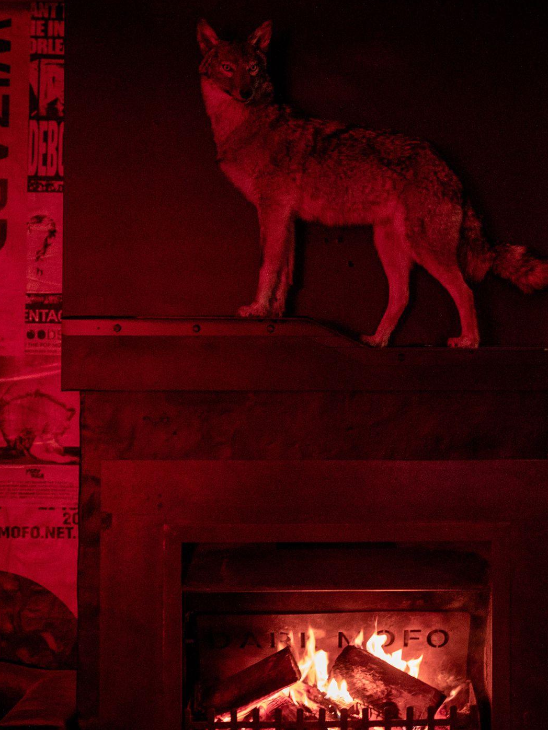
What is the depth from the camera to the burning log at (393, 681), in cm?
178.3
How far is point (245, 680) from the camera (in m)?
1.78
